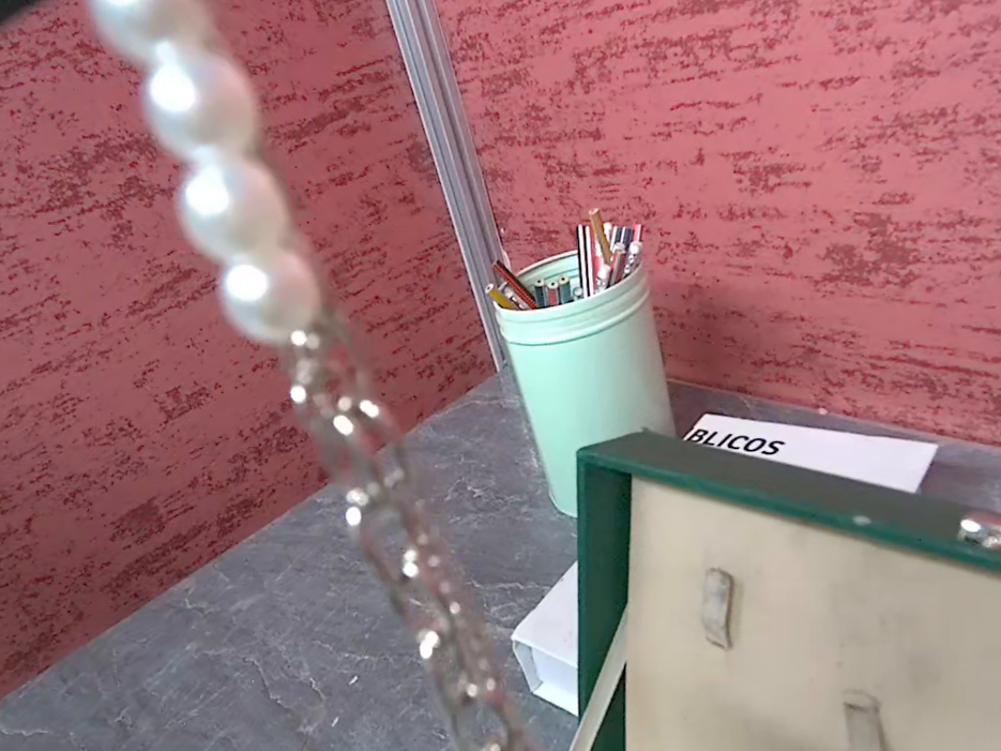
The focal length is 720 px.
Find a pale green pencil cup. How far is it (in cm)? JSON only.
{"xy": [587, 356], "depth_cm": 46.1}
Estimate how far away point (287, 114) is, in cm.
65.4
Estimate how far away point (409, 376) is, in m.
0.790
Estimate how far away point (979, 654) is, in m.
0.148
